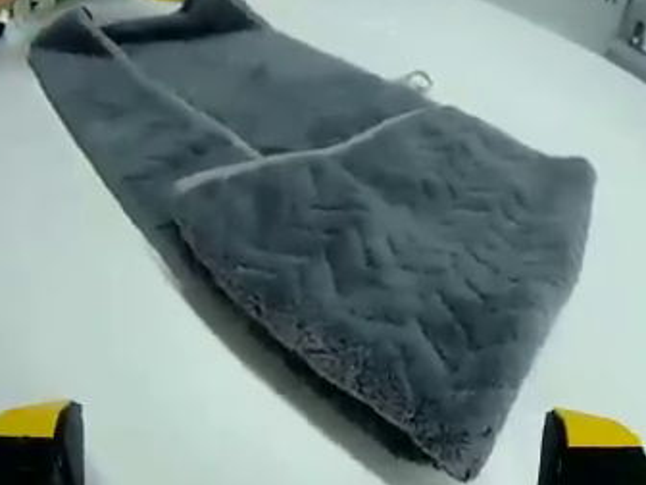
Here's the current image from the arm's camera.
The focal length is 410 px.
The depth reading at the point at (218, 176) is 17.7 centimetres.
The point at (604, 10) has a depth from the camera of 171.7 centimetres.
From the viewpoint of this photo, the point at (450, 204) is 23.1 centimetres away.
